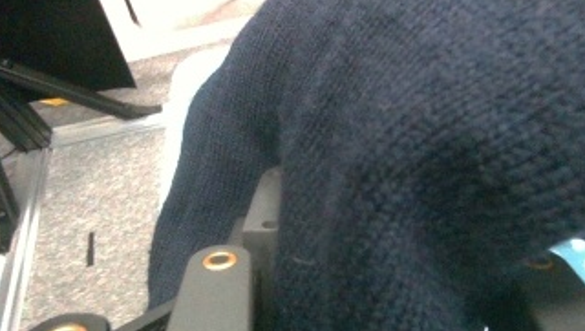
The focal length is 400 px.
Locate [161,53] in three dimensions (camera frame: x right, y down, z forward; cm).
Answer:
(-48.1, -41.2, 150.4)

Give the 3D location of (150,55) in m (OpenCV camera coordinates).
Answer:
(-0.521, -0.405, 1.506)

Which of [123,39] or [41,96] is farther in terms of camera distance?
[123,39]

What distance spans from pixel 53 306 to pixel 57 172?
16.30 inches

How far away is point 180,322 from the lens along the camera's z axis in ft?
0.200

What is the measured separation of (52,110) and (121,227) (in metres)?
0.572

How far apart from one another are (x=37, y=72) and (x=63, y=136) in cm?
22.9

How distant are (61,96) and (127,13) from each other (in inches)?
26.48

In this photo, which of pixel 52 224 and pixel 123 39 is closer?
pixel 52 224

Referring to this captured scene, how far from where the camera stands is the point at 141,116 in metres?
1.297

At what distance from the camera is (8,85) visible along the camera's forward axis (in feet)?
3.694

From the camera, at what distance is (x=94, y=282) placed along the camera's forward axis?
3.268ft

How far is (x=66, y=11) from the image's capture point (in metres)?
1.020

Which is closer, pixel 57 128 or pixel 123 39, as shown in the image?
pixel 57 128

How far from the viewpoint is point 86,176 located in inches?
46.91

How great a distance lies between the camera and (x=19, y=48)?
108.2 cm

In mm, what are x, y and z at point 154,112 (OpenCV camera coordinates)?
(-439, -169, 1301)

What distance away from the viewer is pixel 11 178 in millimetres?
1214

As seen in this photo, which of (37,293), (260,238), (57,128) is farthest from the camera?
(57,128)

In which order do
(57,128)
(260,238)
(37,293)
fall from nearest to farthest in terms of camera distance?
1. (260,238)
2. (37,293)
3. (57,128)

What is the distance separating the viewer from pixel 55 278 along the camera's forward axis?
101.3cm

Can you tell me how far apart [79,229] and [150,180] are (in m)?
0.220

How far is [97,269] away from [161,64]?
2.521 feet
